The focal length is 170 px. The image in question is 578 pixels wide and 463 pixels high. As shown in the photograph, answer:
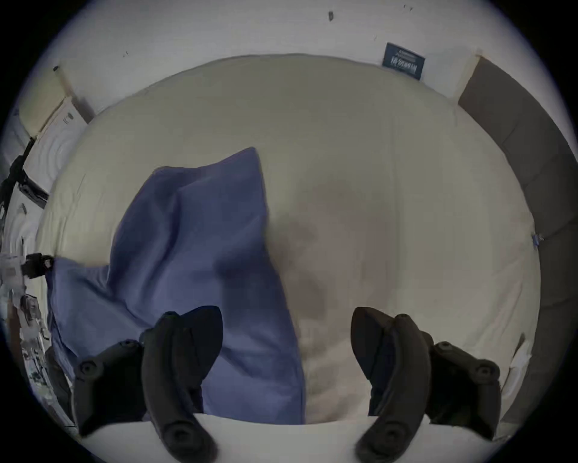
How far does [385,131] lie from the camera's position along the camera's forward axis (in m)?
0.196

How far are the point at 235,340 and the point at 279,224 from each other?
0.104 metres

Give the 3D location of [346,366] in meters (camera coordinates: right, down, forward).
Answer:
(0.047, 0.112, 0.108)

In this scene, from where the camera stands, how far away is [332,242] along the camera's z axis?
14.3 centimetres

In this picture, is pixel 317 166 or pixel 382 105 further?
pixel 382 105

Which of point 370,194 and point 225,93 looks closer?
point 370,194

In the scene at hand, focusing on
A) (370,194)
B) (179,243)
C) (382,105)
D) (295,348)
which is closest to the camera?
(295,348)

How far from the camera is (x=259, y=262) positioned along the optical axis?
13.5cm

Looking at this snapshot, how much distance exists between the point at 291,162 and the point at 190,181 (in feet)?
0.358

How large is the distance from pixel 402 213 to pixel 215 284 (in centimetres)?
18.8

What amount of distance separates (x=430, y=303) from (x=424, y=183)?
0.460ft

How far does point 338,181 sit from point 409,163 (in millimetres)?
113

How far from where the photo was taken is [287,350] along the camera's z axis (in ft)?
0.365

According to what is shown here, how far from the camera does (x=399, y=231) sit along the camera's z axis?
0.144 meters

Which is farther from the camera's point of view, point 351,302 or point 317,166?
point 317,166

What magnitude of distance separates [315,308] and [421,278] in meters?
0.106

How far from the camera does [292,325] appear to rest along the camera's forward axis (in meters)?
0.121

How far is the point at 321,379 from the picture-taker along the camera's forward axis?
10.4 centimetres

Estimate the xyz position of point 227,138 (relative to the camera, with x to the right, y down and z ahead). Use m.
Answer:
(-0.079, -0.120, 0.189)

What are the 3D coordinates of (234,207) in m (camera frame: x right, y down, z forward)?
(-0.049, -0.022, 0.145)

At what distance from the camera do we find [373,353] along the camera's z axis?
0.066 m

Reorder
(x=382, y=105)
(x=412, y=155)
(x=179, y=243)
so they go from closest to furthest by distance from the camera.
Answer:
(x=179, y=243) → (x=412, y=155) → (x=382, y=105)

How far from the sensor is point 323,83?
0.830ft
